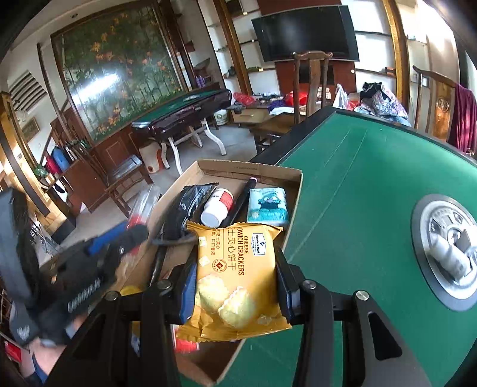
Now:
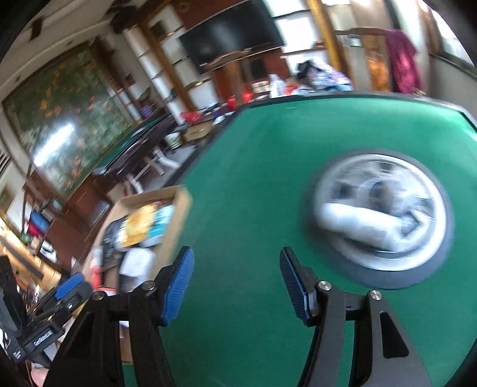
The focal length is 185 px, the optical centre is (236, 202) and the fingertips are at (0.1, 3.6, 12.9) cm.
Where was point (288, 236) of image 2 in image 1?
[399, 250]
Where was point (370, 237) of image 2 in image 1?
[458, 272]
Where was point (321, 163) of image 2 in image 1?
[415, 193]
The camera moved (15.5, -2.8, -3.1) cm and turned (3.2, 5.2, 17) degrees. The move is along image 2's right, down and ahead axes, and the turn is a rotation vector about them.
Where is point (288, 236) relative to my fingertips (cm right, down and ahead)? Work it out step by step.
In image 1: (399, 250)
Lens distortion: too large to triangulate
Depth by eye ≈ 21.7 cm
Right of the camera ≈ 6.3 cm
Down from the camera ≈ 4.2 cm
Offset = (right, down, depth) - fingertips = (6.3, 4.2, 21.7) - (0.1, 3.6, 12.9) = (6.2, 0.6, 8.8) cm
Between the fingers? no
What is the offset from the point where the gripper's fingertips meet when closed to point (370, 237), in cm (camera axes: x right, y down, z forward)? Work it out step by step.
In image 1: (458, 272)
Lens distortion: too large to triangulate
Depth by eye ≈ 14.9 cm
Right of the camera ≈ 13.5 cm
Down from the camera ≈ 3.6 cm
Offset = (right, down, depth) - fingertips = (13.5, 3.6, 14.9) - (0.1, 3.6, 12.9) = (13.4, 0.0, 2.0) cm
Between the fingers? no
